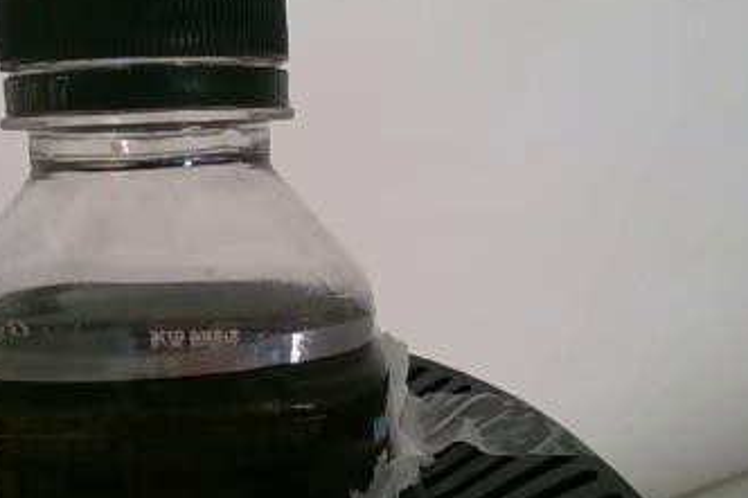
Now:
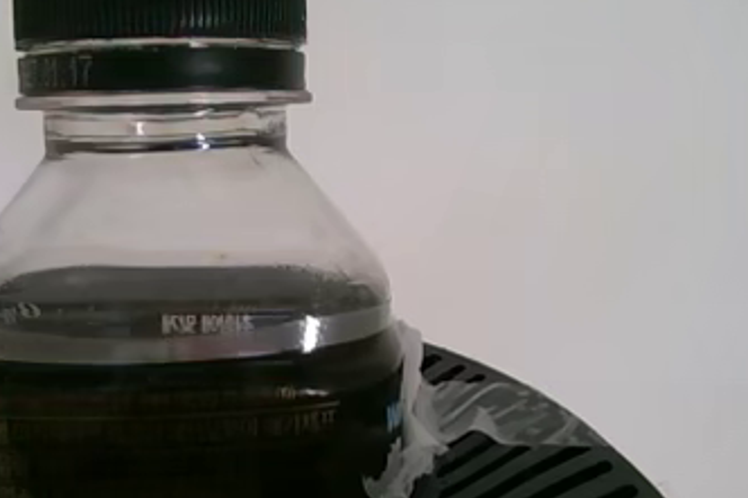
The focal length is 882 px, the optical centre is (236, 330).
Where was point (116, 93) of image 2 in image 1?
moved
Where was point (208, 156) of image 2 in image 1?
moved
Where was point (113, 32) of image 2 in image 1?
moved
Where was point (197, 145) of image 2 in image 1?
moved
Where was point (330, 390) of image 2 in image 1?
moved
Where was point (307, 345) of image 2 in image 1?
moved
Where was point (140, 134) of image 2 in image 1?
moved
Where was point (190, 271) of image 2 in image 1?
moved
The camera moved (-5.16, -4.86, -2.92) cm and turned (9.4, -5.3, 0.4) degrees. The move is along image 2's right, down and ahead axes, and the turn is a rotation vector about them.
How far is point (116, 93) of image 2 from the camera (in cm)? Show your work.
Match in image 1: it moved, so can't triangulate
Estimated depth ≈ 9.8 cm
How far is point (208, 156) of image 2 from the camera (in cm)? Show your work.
Match in image 1: it moved, so can't triangulate
Estimated depth ≈ 10.4 cm
